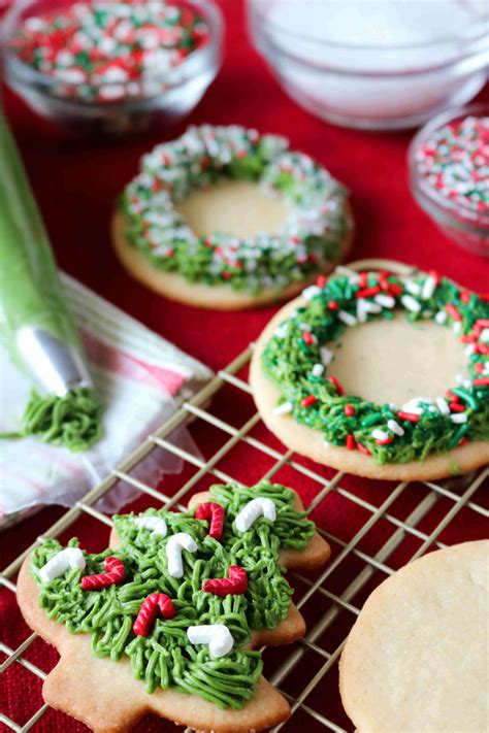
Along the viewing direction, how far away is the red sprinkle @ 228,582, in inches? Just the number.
14
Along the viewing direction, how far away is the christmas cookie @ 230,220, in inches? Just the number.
19
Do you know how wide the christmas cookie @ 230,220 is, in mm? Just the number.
78
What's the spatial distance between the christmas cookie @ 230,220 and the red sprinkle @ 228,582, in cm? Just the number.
16
